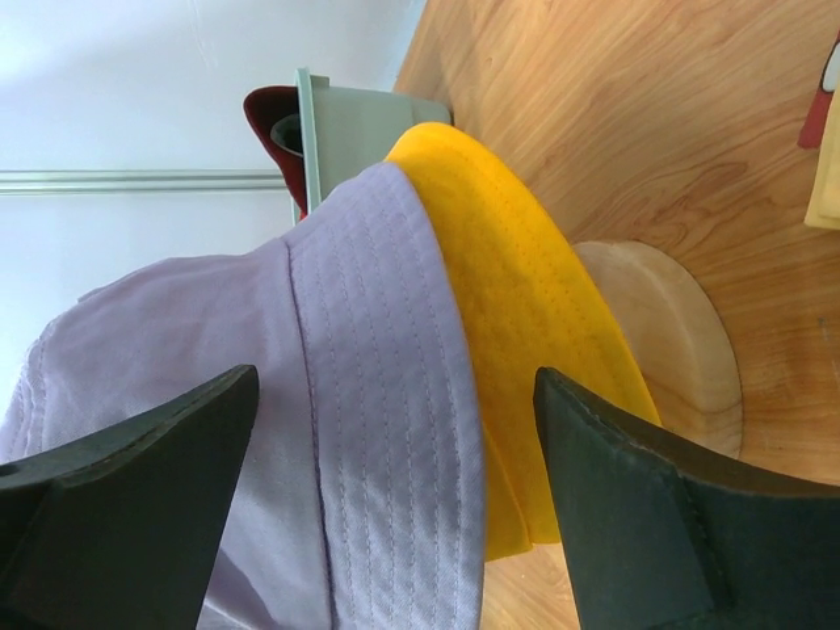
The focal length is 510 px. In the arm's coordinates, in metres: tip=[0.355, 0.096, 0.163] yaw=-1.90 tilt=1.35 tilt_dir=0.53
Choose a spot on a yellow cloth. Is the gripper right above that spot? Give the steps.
Yellow cloth: at (532, 307)
Where the gripper would land: (394, 378)
Offset right in the picture ≈ 0.005 m
Offset up in the picture ≈ 0.020 m
Picture right, in the arm's axes = (cos(yaw), sin(yaw)) = (cos(-1.90), sin(-1.90)) = (-0.323, -0.946)
Picture up, in the arm's axes = (-sin(yaw), cos(yaw)) = (0.946, -0.323)
Move = offset right × picture right + offset up × picture up = 0.005 × (-0.323, -0.946) + 0.020 × (0.946, -0.323) = (0.017, -0.011) m
New position = tip + move = (0.355, 0.096) + (0.017, -0.011) = (0.372, 0.085) m
Length of the move = √(0.017² + (-0.011)²) = 0.02025 m
Lined up (within 0.02 m)? 0.02025 ≥ 0.02, so no
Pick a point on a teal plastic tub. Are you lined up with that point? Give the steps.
Teal plastic tub: at (351, 127)
Where the gripper would land: (394, 378)
Offset right in the picture ≈ -0.326 m
Offset up in the picture ≈ 0.124 m
Picture right, in the arm's axes = (cos(yaw), sin(yaw)) = (cos(-1.90), sin(-1.90)) = (-0.323, -0.946)
Picture up, in the arm's axes = (-sin(yaw), cos(yaw)) = (0.946, -0.323)
Move = offset right × picture right + offset up × picture up = -0.326 × (-0.323, -0.946) + 0.124 × (0.946, -0.323) = (0.223, 0.268) m
New position = tip + move = (0.355, 0.096) + (0.223, 0.268) = (0.578, 0.364) m
Length of the move = √(0.223² + 0.268²) = 0.349 m
Lined up (within 0.02 m)? 0.349 ≥ 0.02, so no
